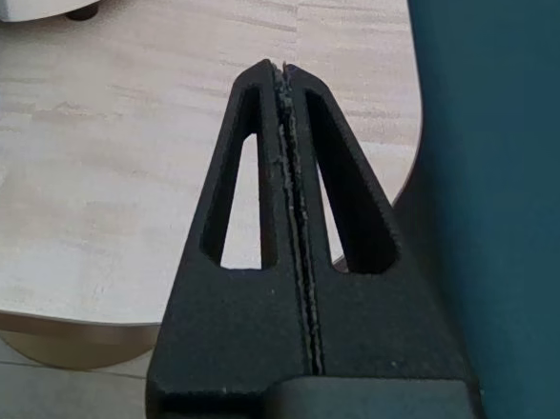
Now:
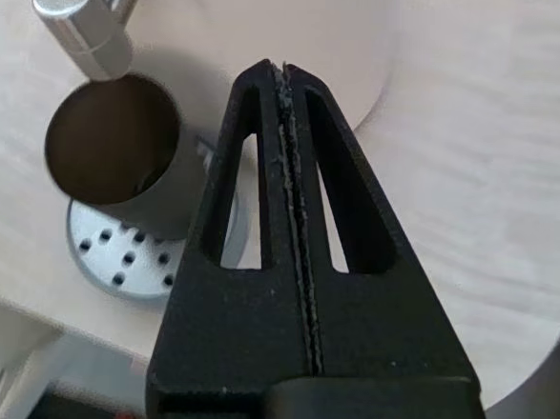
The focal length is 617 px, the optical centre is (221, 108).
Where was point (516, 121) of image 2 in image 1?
out of view
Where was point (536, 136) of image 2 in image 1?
out of view
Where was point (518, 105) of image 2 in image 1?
out of view
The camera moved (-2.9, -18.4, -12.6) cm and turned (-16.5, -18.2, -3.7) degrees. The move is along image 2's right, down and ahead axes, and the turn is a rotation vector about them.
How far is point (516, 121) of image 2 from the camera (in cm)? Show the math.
In image 1: out of view, so can't triangulate
Estimated depth ≈ 43.1 cm
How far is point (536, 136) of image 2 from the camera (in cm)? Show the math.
In image 1: out of view, so can't triangulate
Estimated depth ≈ 42.0 cm
